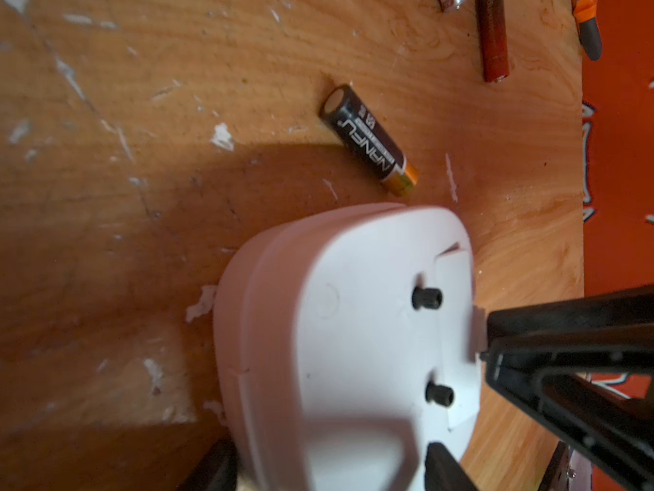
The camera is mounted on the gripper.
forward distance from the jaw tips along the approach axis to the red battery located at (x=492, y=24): 0.183 meters.
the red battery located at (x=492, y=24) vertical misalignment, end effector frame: Up 0.127 meters.
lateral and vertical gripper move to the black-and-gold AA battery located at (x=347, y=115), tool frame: Right 0.005 meters; up 0.083 meters.
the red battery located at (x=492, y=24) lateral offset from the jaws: Right 0.100 meters.
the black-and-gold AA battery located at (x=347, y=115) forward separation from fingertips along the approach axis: 0.060 meters.
